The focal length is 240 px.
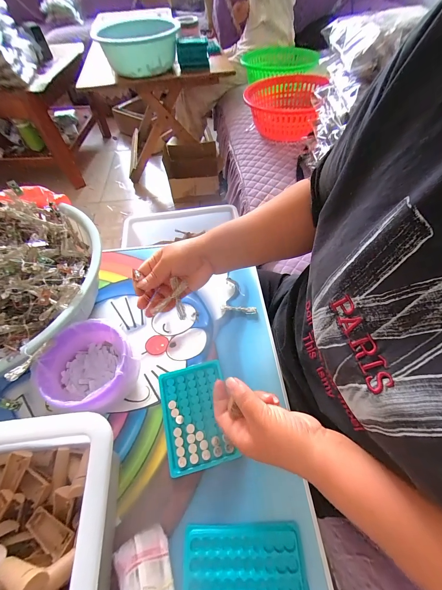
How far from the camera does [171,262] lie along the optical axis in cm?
32.9

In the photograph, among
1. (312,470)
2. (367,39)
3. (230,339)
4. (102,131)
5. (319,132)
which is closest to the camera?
(312,470)

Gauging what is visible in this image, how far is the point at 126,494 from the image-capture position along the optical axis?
30.6cm

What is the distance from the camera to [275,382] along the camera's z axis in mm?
394

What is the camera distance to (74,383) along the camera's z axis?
34.3cm

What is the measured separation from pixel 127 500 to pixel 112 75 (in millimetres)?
1425

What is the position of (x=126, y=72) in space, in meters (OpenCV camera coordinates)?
(-0.397, -0.935, 1.021)

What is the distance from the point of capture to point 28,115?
1175 mm

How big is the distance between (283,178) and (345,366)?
0.686m

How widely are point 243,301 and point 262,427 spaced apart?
0.761 ft

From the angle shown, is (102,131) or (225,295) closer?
(225,295)

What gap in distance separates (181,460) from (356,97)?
708 mm

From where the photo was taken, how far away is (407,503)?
7.79 inches

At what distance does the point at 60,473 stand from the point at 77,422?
0.073m

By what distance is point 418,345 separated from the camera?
0.189m

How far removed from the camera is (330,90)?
0.625 m

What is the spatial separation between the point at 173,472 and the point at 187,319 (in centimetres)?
22.8

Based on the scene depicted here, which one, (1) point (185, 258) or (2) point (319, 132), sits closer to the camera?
(1) point (185, 258)

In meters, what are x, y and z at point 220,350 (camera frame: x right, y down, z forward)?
(0.000, 0.095, 0.412)

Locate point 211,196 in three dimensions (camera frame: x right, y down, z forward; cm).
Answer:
(-5.5, -55.6, 137.3)

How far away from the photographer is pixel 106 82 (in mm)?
1022

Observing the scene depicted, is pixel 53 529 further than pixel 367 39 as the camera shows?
No

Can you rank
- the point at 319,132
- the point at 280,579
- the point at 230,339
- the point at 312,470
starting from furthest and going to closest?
the point at 319,132
the point at 230,339
the point at 280,579
the point at 312,470
